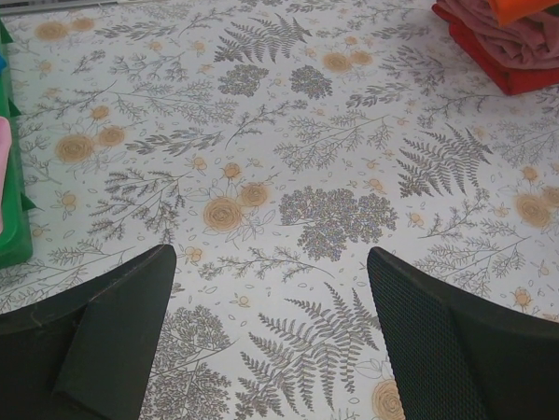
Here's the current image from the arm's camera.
* **pixel (542, 128) z distance from camera:** 20.0 in.
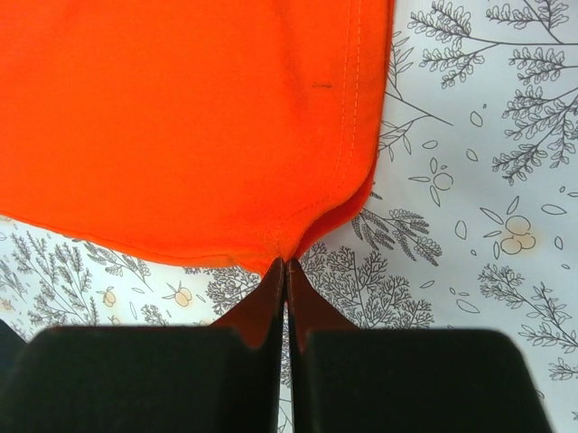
* **pixel (410, 119) z distance from camera:** 6.3 in.
